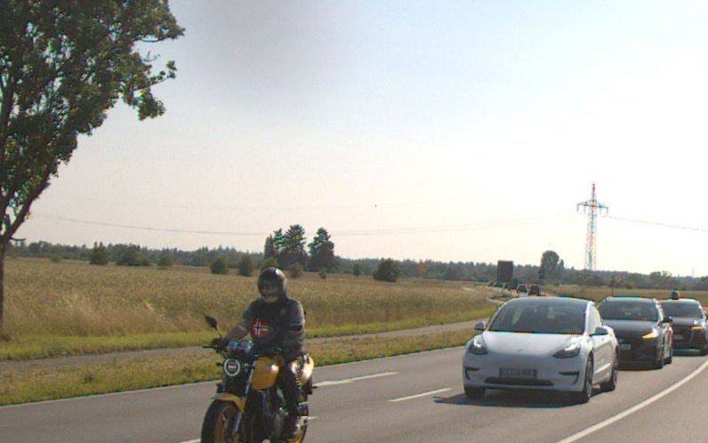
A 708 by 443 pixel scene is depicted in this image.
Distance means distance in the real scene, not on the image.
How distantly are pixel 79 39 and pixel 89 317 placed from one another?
9.21 m

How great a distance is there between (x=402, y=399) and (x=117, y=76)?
45.3ft

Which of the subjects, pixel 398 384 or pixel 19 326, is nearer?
pixel 398 384

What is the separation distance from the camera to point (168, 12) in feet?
114

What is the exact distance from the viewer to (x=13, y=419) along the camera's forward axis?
16605 millimetres

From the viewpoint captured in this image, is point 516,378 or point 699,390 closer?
point 516,378

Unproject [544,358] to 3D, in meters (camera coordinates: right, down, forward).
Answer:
(2.72, 1.86, 20.26)

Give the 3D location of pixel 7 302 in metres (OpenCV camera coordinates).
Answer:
(-9.19, 2.10, 39.55)

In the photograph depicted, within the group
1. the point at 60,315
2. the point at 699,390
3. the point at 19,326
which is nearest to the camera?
the point at 699,390

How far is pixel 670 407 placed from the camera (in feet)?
63.5

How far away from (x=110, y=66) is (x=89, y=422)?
1742 centimetres

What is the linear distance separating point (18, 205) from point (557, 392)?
57.2 feet

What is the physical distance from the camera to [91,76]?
34.9 meters

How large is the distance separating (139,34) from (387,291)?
34.4 metres

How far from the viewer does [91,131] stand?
33.1 meters

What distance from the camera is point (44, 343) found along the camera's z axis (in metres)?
33.6

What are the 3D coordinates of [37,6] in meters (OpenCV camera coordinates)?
(-6.63, -4.31, 31.55)

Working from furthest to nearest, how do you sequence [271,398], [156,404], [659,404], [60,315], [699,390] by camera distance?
[60,315], [699,390], [659,404], [156,404], [271,398]

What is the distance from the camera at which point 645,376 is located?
26811 millimetres

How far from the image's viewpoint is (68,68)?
32.3 meters

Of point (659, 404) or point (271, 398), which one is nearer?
point (271, 398)

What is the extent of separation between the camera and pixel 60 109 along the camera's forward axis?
33.6 m

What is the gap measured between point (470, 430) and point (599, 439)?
1.54m
